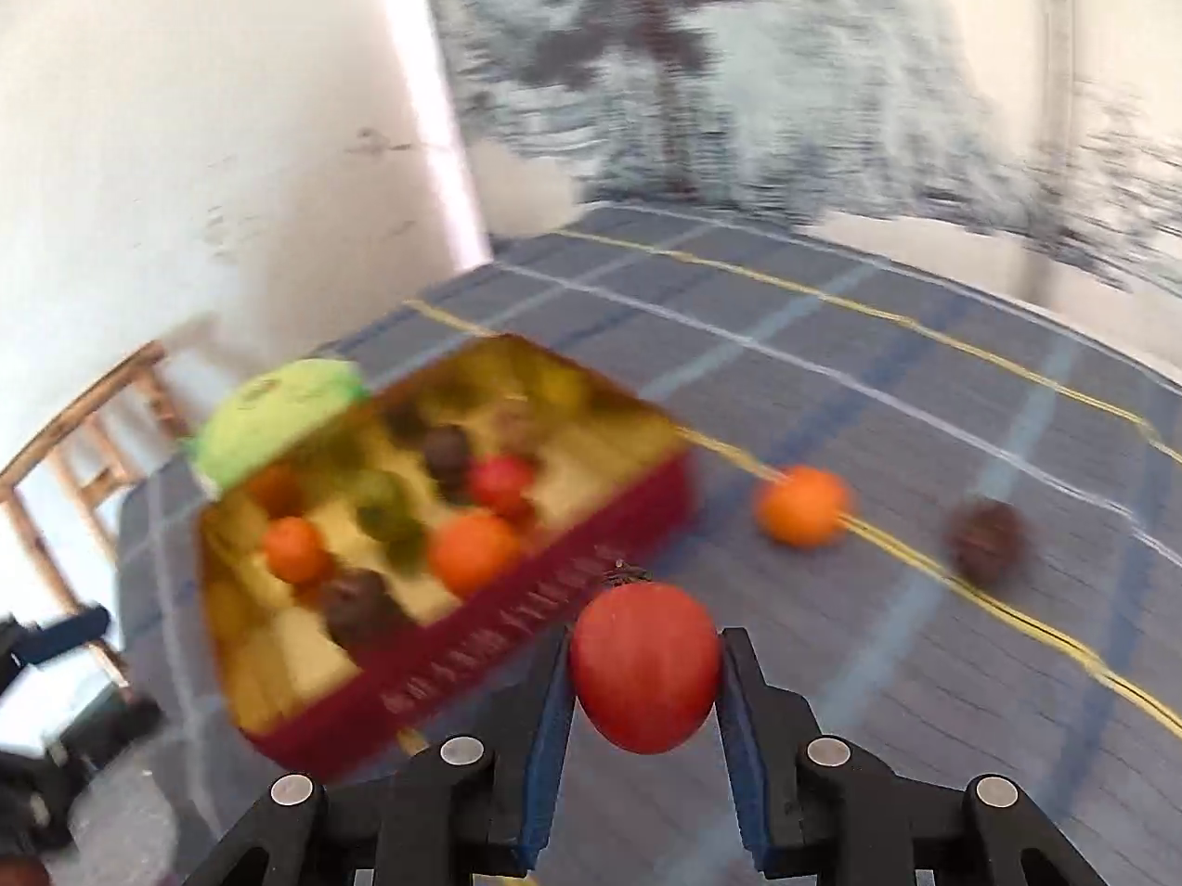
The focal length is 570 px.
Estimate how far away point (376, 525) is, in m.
0.275
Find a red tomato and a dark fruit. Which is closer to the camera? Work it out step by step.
Red tomato: at (644, 668), depth ≈ 10.2 cm
Dark fruit: at (988, 538), depth ≈ 21.8 cm
Comparison: 10.2 < 21.8
Closer: red tomato
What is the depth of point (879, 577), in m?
0.242
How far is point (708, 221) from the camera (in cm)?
62.3
